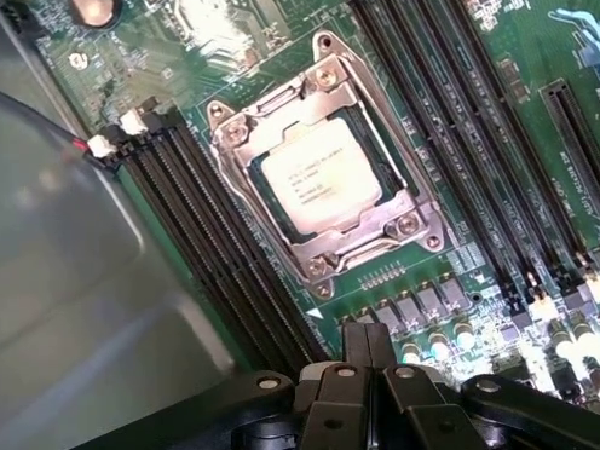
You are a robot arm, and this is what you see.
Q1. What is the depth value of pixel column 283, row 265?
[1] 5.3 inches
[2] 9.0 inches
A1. 2

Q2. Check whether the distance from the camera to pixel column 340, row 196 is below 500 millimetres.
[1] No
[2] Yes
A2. 2

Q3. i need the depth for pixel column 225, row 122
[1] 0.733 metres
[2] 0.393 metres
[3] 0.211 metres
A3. 3

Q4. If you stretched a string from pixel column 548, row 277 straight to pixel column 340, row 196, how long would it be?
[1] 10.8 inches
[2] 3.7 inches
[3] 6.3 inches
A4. 2

